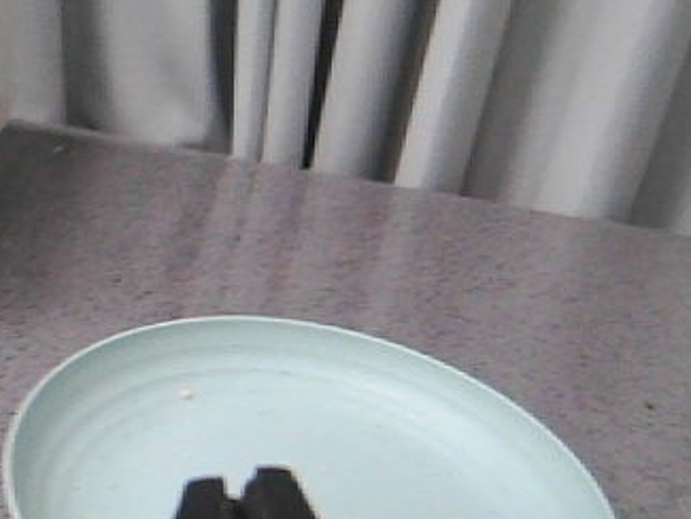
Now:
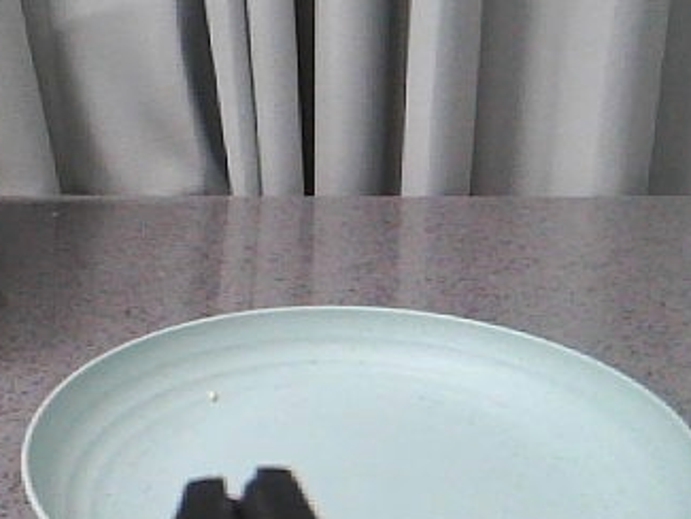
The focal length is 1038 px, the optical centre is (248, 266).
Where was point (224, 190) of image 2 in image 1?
[225, 147]
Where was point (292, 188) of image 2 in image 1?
[291, 157]
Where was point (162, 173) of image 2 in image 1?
[168, 118]
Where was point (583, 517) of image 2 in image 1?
out of view
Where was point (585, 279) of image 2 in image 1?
[552, 313]
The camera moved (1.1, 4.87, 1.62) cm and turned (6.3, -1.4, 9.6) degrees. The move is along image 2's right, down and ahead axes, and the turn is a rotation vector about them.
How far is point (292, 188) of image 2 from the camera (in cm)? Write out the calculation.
Same point in image 1: (291, 157)
Lens distortion: small
Without the rotation = (291, 157) rotated by (-6.3, 1.4, -9.6) degrees = (307, 263)
Shift in y = 263 - 188 = 75 px
Pixels from centre = 263 - 266 = -3 px
Depth = (focal length · move down - pixels from centre · move ahead) / shift = (1038 · 4.87 - (-3) · 1.62) / 75 = (5055.06 - (-4.86)) / 75 = 5059.92 / 75 = 67.5 cm
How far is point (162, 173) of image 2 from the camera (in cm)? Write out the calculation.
Same point in image 1: (168, 118)
Lens distortion: small
Without the rotation = (168, 118) rotated by (-6.3, 1.4, -9.6) degrees = (180, 246)
Shift in y = 246 - 173 = 73 px
Pixels from centre = 246 - 266 = -20 px
Depth = (focal length · move down - pixels from centre · move ahead) / shift = (1038 · 4.87 - (-20) · 1.62) / 73 = (5055.06 - (-32.4)) / 73 = 5087.46 / 73 = 69.7 cm
